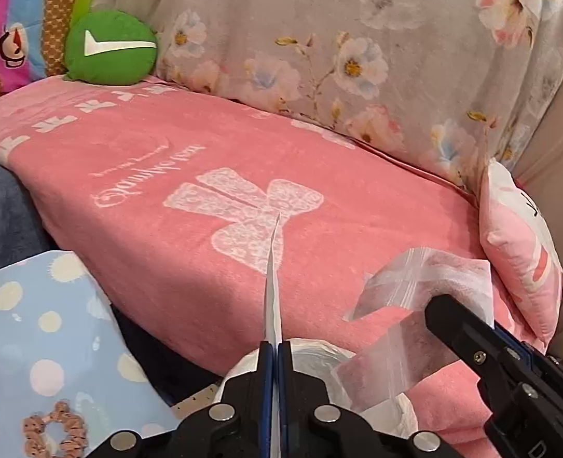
Check whether point (37, 257) lies at a greater depth than point (320, 45).
(A) No (B) Yes
(A)

When you look at this picture and think about how far things are from the camera, which would you say is nearer, point (432, 237) or point (98, 182)?
(A) point (432, 237) (B) point (98, 182)
(B)

Let me know whether point (397, 153) is farther from the camera than 70cm.
(A) Yes (B) No
(A)

Is point (92, 334) more distant from the camera than 48cm?
(A) Yes (B) No
(B)

what depth is point (246, 177) at
(A) 130.0cm (B) 62.4cm (C) 90.0cm
(B)

What is the true 3D distance from point (397, 153) to point (246, 177)?
(A) 116.7cm (B) 35.3cm (C) 52.5cm (D) 78.3cm
(C)

Determine the distance from point (92, 334) to point (98, 182).
(A) 27.9cm (B) 15.7cm
(A)

